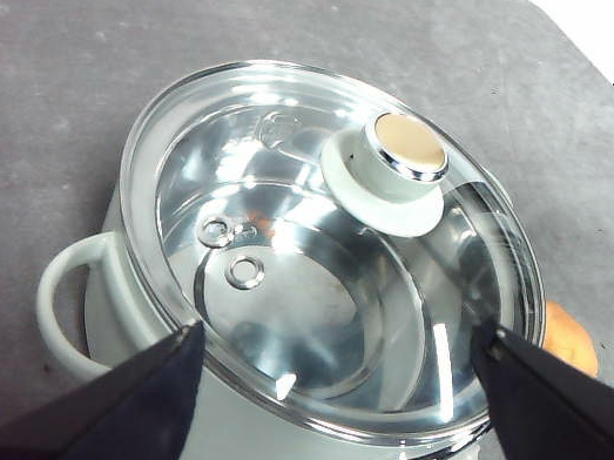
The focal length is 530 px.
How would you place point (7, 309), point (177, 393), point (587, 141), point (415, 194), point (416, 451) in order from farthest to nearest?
point (587, 141)
point (7, 309)
point (415, 194)
point (416, 451)
point (177, 393)

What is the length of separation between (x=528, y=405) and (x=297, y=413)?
12.2 cm

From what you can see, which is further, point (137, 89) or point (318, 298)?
point (137, 89)

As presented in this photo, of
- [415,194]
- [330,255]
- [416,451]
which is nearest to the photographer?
[416,451]

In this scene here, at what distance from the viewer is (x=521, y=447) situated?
0.105 meters

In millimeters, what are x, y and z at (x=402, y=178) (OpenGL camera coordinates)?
(43, 23, -240)

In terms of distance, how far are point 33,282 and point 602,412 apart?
338 mm

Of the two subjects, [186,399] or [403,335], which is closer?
[186,399]

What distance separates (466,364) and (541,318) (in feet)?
0.172

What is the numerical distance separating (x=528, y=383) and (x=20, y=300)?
0.317 meters

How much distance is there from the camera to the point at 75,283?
0.351 meters

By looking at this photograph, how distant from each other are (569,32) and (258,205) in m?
1.146

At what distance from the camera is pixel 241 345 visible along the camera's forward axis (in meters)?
0.341

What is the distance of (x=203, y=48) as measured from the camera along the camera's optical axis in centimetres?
54.6

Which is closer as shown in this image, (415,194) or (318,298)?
(415,194)

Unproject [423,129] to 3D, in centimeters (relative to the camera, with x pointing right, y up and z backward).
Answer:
(5.8, 5.0, -26.2)

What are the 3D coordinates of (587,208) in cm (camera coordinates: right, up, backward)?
(35.6, 2.8, -66.0)

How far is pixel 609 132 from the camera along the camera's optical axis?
2.719ft

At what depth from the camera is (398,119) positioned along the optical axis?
0.852 feet

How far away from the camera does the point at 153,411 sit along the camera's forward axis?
0.342 ft

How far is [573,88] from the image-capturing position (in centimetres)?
87.4

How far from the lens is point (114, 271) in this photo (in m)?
0.237

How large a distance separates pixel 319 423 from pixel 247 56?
0.446 meters
